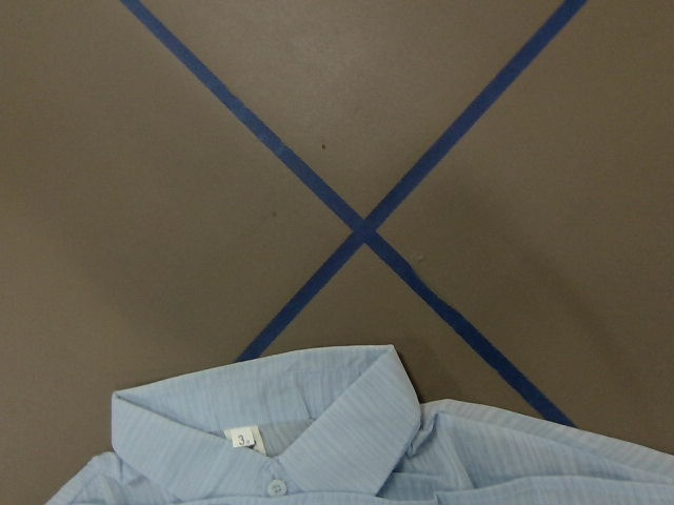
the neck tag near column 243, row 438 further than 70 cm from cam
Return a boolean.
False
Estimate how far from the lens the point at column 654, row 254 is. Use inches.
About 10.5 in.
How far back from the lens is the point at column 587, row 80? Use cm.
Maybe 27.7 cm.
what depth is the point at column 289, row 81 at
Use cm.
Maybe 32.4 cm.
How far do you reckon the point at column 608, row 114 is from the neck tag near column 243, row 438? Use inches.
11.2 in
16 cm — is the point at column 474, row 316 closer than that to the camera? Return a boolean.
False
